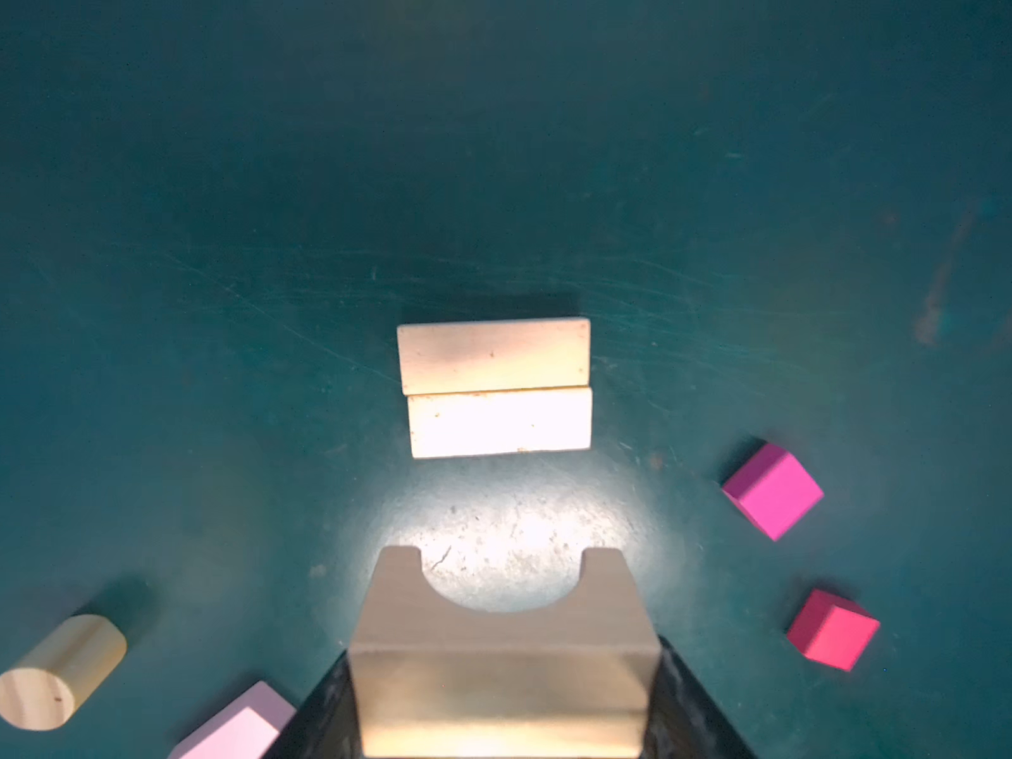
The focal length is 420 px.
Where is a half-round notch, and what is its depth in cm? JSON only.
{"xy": [500, 631], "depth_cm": 8.4}
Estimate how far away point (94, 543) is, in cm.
18.4
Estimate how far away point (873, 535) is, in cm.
21.8
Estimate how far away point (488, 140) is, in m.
0.157
